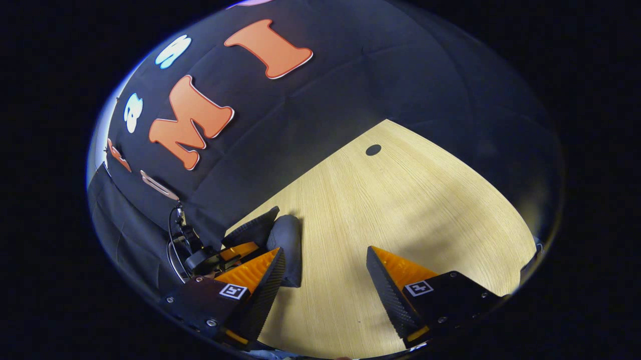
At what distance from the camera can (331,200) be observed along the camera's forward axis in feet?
1.48

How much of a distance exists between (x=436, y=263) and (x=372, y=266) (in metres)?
0.16

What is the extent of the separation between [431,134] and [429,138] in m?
0.03

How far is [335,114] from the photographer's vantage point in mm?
498

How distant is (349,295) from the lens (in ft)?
0.76

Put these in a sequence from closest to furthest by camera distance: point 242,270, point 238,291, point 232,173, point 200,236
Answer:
1. point 238,291
2. point 242,270
3. point 232,173
4. point 200,236

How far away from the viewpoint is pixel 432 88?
1.147 feet

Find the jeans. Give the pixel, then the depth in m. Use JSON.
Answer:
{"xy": [288, 237], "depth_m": 0.390}

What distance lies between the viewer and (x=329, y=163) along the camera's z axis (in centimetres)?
58.8

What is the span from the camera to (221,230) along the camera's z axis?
0.80m

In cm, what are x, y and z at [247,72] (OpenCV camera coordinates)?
(-22.5, -38.4, 32.8)

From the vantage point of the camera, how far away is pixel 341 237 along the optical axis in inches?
13.56

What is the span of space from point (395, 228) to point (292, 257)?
25.2cm

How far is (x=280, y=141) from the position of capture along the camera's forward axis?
20.94 inches

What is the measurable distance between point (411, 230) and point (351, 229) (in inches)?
5.30

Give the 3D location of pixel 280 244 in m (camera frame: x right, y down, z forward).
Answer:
(-0.108, 0.179, 0.379)

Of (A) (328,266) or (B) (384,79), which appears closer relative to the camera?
(A) (328,266)

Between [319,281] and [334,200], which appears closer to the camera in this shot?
[319,281]
